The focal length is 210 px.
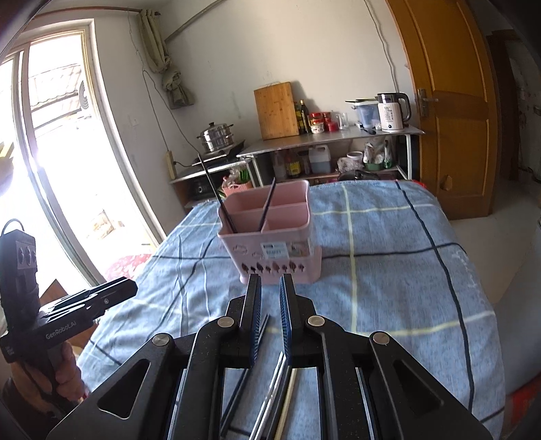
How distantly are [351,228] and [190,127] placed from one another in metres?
1.859

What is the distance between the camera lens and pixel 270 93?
56.79 inches

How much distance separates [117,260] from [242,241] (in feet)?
8.941

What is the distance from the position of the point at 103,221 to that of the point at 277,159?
3695 mm

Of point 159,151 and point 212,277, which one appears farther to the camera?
point 159,151

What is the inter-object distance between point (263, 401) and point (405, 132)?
1.326 meters

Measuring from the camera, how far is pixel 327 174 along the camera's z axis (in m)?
1.550

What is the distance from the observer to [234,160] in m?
1.414

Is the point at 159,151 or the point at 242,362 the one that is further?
the point at 159,151

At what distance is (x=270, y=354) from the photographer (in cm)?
24.0

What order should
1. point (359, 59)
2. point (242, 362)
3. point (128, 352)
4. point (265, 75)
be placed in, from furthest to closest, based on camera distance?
point (265, 75) > point (359, 59) > point (128, 352) > point (242, 362)

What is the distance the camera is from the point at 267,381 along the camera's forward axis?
0.674 feet

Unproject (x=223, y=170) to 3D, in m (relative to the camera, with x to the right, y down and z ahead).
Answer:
(-0.329, -0.349, 1.416)

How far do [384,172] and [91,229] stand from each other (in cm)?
447.6

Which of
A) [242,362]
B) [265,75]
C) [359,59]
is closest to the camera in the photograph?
[242,362]

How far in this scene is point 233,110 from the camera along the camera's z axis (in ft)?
5.312

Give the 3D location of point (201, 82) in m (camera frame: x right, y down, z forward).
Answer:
(-0.604, -1.232, 1.514)

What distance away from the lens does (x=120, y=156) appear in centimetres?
119.7

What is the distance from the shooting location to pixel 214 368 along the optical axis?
5.1cm

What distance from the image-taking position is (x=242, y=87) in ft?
4.911

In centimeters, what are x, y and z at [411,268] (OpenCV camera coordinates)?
(23.2, 7.7, 28.3)

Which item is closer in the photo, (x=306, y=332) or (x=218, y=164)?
(x=306, y=332)

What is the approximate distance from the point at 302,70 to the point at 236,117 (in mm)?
694
